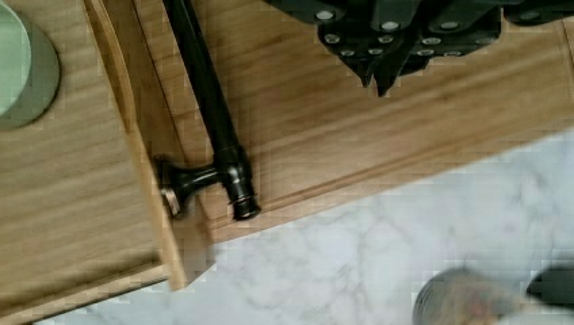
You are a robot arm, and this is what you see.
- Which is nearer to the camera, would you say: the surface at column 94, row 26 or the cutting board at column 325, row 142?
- The surface at column 94, row 26.
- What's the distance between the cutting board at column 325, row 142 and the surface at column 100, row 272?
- 0.245 meters.
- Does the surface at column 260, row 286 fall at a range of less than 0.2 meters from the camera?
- No.
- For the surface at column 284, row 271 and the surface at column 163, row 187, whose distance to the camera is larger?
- The surface at column 284, row 271.
